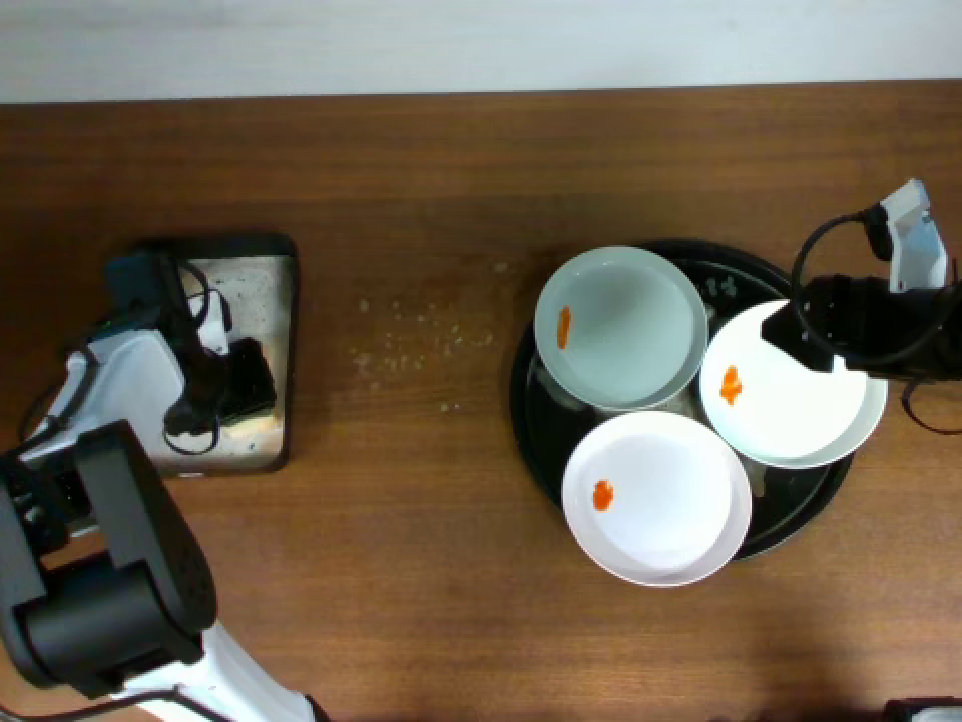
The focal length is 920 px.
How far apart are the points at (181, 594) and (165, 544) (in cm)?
2.8
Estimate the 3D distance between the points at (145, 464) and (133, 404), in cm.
9.0
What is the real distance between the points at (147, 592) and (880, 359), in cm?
47.0
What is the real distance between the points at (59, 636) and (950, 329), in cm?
54.5
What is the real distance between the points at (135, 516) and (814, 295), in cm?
44.5
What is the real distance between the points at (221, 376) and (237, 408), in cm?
5.7
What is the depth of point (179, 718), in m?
0.56
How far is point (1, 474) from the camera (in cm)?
48.3
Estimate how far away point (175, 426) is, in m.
0.85
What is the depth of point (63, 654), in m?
0.48
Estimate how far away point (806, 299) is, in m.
0.65
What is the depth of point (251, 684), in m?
0.61
